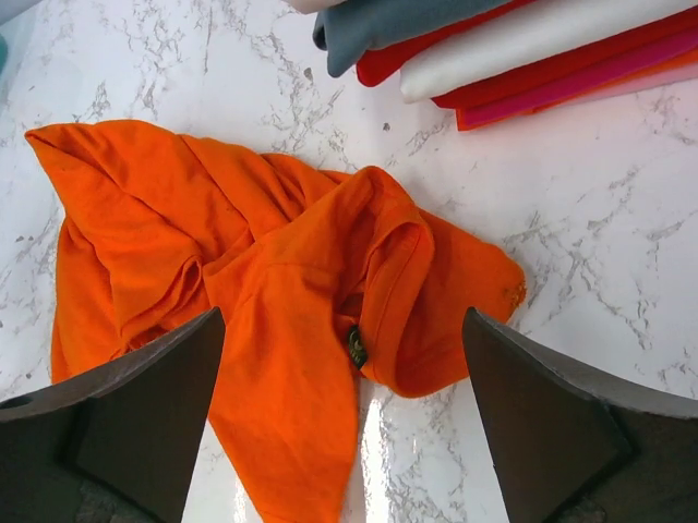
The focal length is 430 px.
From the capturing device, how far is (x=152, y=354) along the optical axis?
10.2 cm

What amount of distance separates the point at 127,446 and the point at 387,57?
0.627 ft

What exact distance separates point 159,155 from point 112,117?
170mm

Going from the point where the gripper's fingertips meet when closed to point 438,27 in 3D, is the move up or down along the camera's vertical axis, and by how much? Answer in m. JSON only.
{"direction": "up", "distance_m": 0.118}

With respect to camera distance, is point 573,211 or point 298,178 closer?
point 573,211

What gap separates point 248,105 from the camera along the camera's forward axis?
0.359m

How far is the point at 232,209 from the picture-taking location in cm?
29.8

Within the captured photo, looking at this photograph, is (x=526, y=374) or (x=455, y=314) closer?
(x=526, y=374)

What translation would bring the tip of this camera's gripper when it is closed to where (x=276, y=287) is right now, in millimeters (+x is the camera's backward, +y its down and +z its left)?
(-76, -8, 35)

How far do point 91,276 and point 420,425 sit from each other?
0.276 meters

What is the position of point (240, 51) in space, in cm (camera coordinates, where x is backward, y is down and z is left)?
(-38.5, -19.2, 9.7)

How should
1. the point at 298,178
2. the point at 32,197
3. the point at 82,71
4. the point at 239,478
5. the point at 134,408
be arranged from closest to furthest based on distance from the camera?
1. the point at 134,408
2. the point at 239,478
3. the point at 298,178
4. the point at 32,197
5. the point at 82,71

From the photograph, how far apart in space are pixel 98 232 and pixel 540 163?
1.049ft

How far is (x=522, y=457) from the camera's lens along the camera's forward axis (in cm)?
10.1

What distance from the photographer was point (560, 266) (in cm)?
22.1

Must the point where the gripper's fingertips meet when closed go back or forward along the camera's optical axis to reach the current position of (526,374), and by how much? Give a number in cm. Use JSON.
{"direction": "back", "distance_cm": 5.0}

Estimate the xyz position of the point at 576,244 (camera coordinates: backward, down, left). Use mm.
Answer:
(-221, -9, -120)

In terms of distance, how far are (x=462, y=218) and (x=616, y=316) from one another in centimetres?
9.4

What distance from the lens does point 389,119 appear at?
0.966 feet

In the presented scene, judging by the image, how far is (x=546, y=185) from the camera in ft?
0.776

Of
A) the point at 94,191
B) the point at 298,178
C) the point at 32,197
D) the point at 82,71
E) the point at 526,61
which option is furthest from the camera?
the point at 82,71

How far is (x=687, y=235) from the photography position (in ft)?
0.662

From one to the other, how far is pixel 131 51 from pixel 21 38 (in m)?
0.275

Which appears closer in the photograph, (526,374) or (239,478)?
(526,374)

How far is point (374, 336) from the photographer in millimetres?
205

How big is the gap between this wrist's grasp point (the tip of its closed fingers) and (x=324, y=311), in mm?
62

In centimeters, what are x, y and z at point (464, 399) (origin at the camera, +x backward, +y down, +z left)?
(-22.2, 7.2, -6.1)
